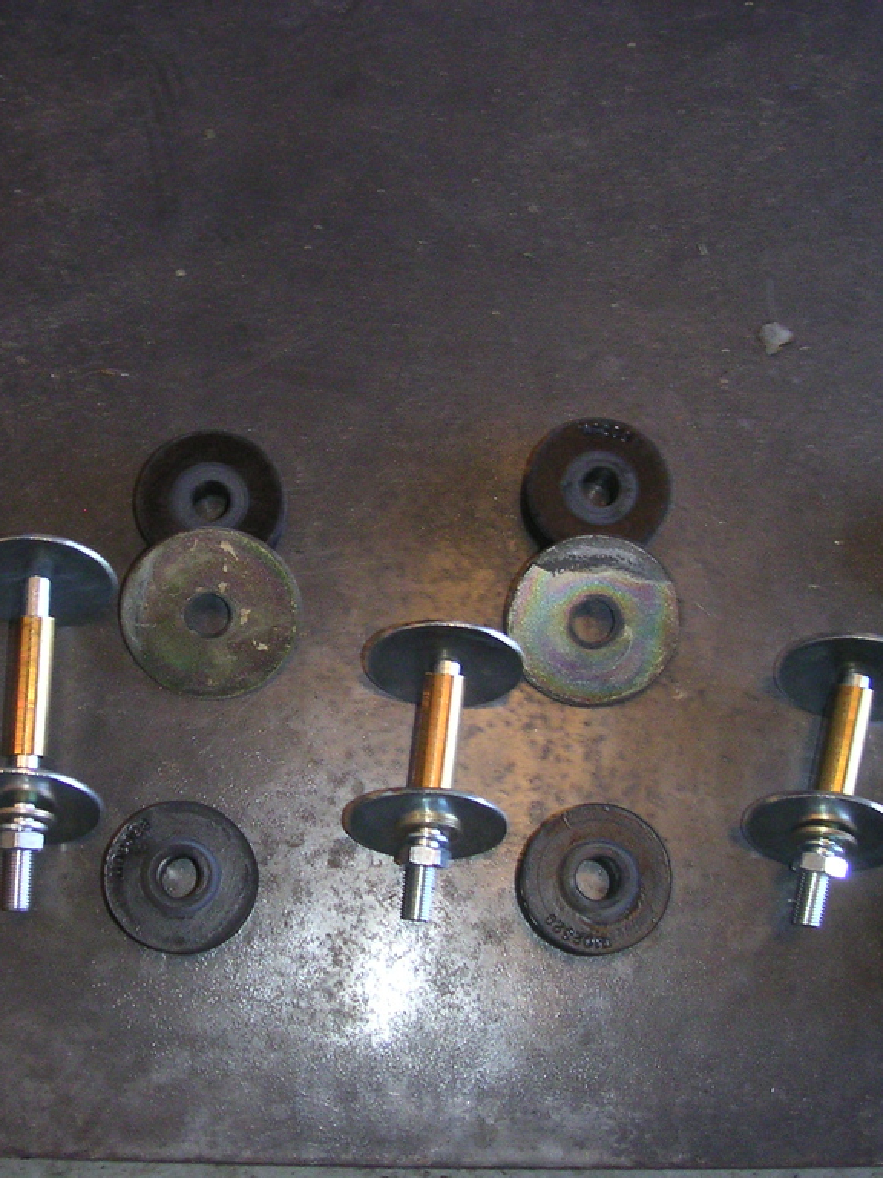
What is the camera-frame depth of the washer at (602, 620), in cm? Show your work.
Opposite edges: (504, 620), (679, 620)
Physical size across the line of sight: about 6.4 cm
Size in pixels = 679 - 504 = 175 px
Focal length: about 1680 px
Distance = focal length * physical size / size in pixels = 1680 * 6.4 / 175 = 61.4 cm
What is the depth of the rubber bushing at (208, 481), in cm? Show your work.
Opposite edges: (133, 493), (284, 493)
Physical size across the line of sight: about 6.4 cm
Size in pixels = 284 - 133 = 151 px
Distance = focal length * physical size / size in pixels = 1680 * 6.4 / 151 = 71.2 cm
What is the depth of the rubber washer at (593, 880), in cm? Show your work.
Opposite edges: (515, 879), (671, 879)
Physical size across the line of sight: about 5.6 cm
Size in pixels = 671 - 515 = 156 px
Distance = focal length * physical size / size in pixels = 1680 * 5.6 / 156 = 60.3 cm
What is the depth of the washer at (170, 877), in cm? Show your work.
Opposite edges: (102, 877), (257, 877)
Physical size across the line of sight: about 6.3 cm
Size in pixels = 257 - 102 = 155 px
Distance = focal length * physical size / size in pixels = 1680 * 6.3 / 155 = 68.3 cm
